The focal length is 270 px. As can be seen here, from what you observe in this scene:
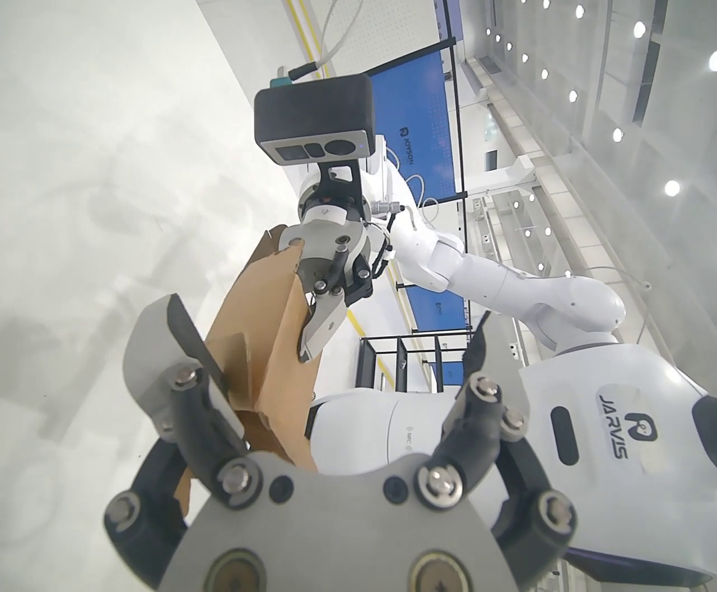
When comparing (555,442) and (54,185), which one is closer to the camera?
(54,185)

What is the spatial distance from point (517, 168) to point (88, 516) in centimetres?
635.4

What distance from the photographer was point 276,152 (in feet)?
0.517

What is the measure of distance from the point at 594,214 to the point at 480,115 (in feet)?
8.978

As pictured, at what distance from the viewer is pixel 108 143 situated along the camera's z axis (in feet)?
0.886

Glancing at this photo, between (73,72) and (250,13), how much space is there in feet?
6.752

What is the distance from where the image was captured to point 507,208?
218.30 inches

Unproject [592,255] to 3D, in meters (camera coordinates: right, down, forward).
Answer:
(4.265, -0.765, 4.345)

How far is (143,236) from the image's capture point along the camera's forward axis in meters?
0.302

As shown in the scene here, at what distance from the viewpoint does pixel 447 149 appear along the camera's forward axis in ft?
8.707

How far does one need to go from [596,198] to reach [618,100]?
57.82 inches

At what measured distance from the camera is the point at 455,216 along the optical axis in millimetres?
3286

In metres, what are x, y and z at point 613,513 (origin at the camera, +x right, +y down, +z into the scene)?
(0.289, 0.228, 0.251)

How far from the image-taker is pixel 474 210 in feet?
18.162

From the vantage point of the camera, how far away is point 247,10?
1525 mm

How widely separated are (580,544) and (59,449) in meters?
0.541

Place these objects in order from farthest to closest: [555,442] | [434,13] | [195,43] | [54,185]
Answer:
1. [434,13]
2. [195,43]
3. [555,442]
4. [54,185]

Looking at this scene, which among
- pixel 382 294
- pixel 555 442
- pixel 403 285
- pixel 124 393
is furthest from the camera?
pixel 403 285

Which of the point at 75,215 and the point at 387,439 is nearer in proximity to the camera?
the point at 75,215

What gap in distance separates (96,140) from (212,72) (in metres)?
0.269

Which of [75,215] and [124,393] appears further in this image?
[124,393]

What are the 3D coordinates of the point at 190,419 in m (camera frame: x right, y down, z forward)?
(-0.039, 0.031, 0.067)

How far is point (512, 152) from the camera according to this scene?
5114 mm
